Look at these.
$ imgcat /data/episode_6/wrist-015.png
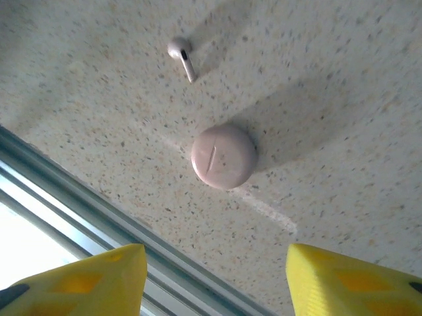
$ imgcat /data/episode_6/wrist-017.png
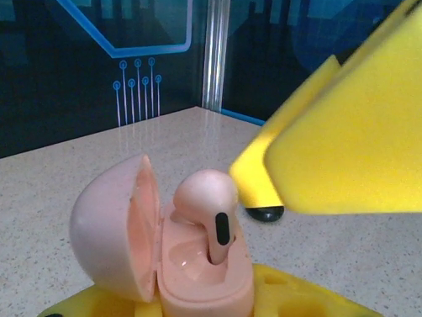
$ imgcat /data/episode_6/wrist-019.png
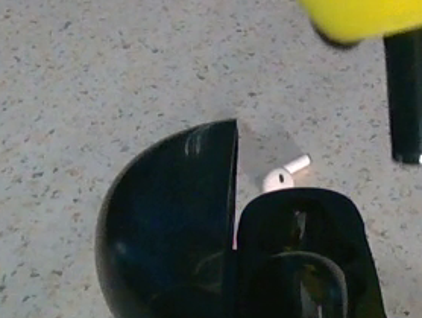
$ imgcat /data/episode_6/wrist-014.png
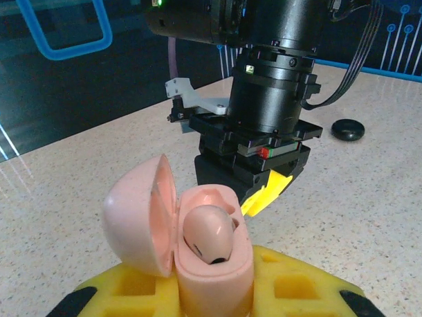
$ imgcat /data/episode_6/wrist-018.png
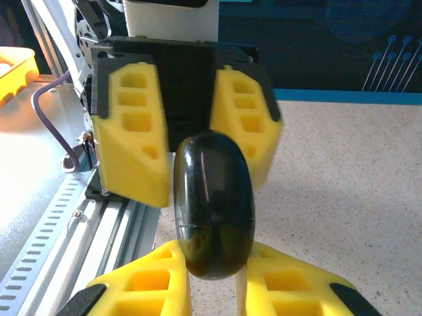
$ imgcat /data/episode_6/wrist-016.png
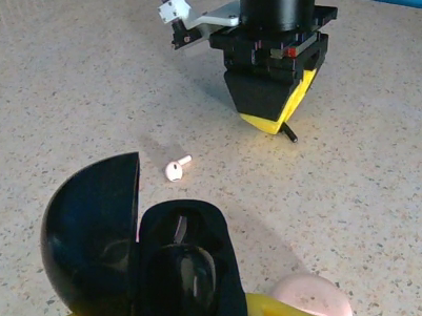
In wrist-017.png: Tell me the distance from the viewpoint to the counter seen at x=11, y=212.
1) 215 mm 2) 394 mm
2
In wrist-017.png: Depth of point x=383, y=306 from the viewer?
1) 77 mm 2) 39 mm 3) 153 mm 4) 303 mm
4
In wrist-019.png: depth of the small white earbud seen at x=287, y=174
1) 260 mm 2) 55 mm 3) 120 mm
1
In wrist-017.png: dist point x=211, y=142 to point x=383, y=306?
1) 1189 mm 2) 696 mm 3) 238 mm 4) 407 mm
4
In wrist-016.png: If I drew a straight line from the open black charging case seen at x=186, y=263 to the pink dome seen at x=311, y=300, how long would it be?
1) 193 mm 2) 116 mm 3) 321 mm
1
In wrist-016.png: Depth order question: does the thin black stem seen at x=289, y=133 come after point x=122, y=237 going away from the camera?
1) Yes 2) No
1
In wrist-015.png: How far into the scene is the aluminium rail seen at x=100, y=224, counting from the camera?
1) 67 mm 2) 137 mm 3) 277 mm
3
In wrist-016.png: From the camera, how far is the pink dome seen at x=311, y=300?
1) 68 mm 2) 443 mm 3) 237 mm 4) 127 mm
3
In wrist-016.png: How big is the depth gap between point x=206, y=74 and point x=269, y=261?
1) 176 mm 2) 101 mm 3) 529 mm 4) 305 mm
1
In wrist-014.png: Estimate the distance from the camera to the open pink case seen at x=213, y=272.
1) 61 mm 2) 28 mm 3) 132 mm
1
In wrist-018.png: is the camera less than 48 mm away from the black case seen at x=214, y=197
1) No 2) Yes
1
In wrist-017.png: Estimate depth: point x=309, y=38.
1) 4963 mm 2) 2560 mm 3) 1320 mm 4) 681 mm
4
